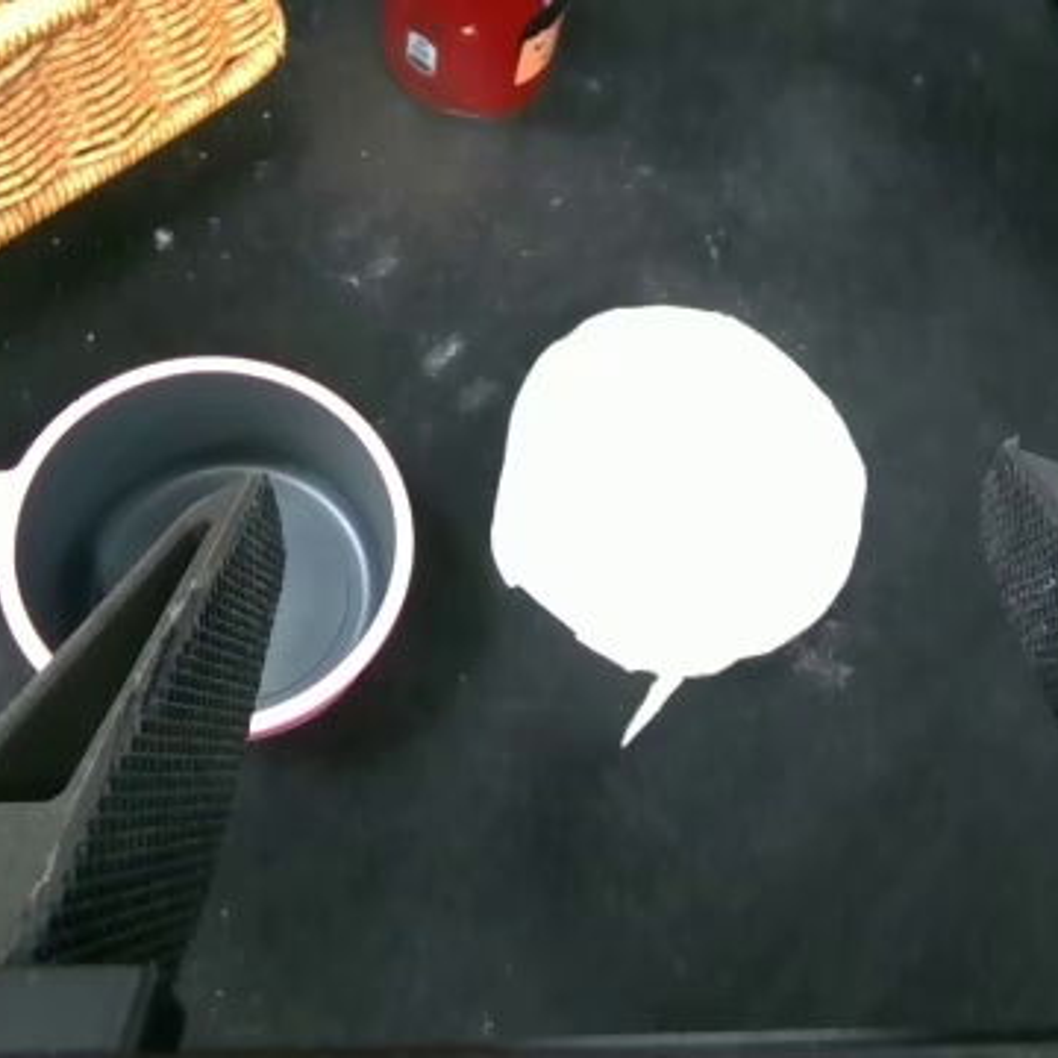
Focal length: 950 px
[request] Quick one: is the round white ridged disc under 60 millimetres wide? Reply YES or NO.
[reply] NO
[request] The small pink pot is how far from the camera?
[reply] Approx. 264 millimetres
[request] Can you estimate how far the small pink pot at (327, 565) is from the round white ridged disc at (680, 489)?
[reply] Approx. 100 millimetres
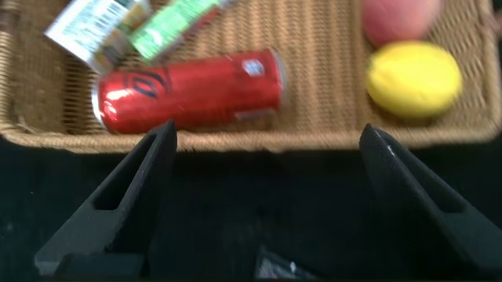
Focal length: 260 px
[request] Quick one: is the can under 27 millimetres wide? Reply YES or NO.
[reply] NO
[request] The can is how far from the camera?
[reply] Approx. 211 millimetres
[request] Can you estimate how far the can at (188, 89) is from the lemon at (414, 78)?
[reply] Approx. 193 millimetres
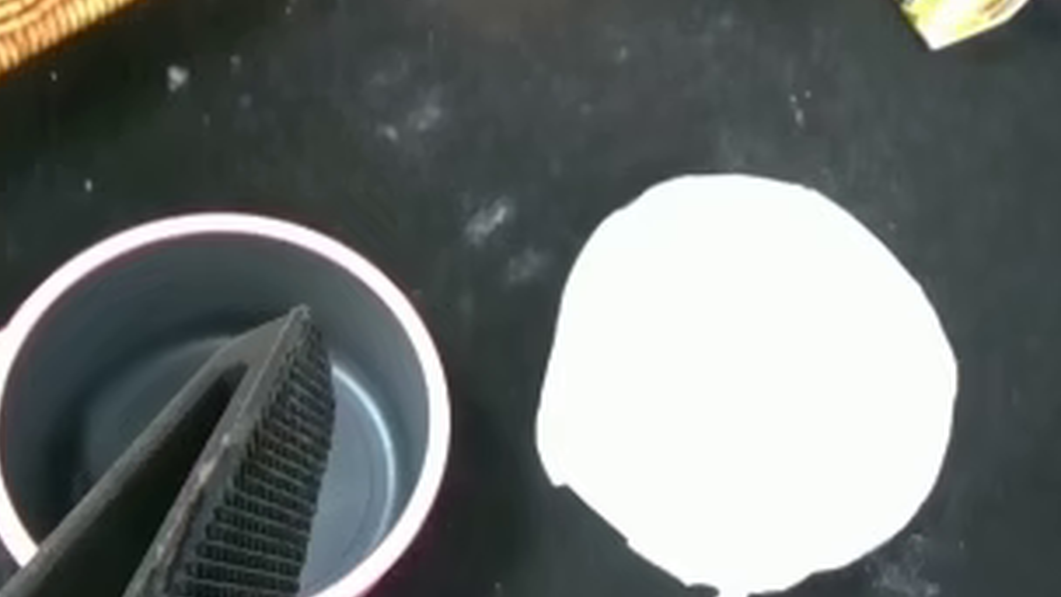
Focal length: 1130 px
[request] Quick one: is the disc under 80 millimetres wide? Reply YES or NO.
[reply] NO
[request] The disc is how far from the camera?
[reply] Approx. 275 millimetres
